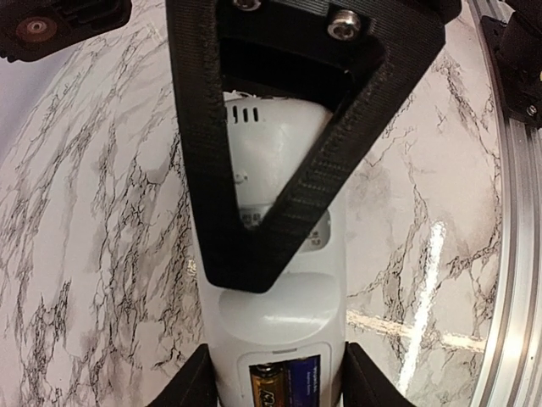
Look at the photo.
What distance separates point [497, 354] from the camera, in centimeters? About 15.8 cm.
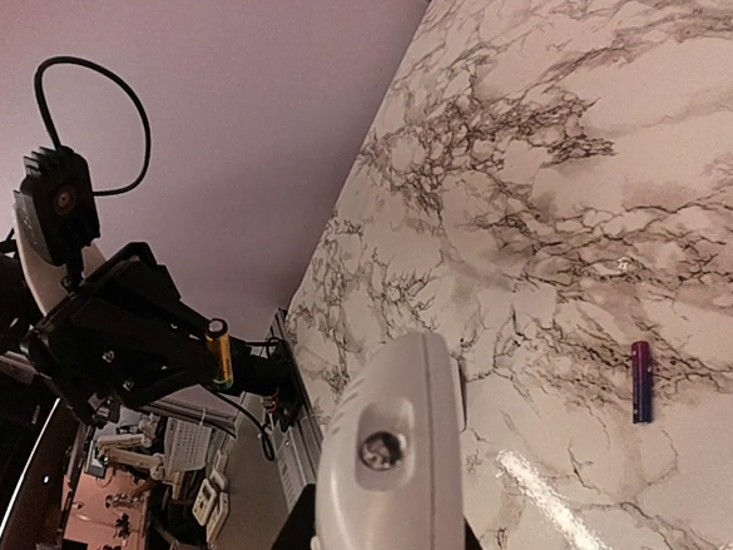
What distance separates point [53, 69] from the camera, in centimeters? About 58.8 cm.
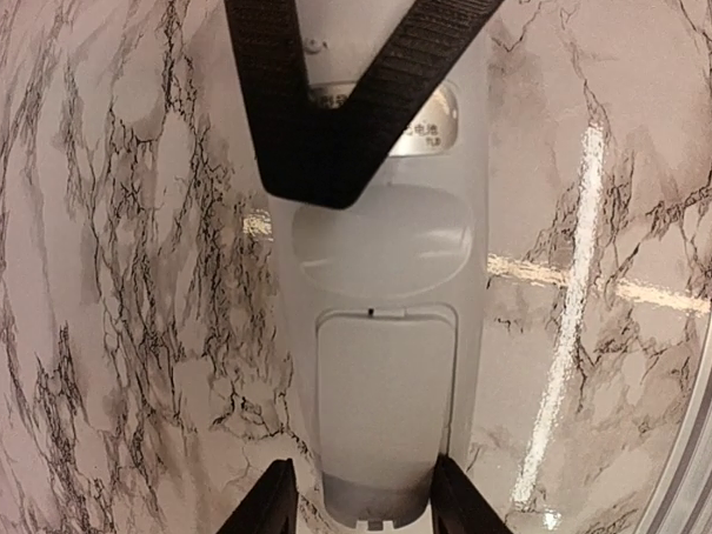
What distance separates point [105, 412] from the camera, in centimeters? About 22.1 cm.
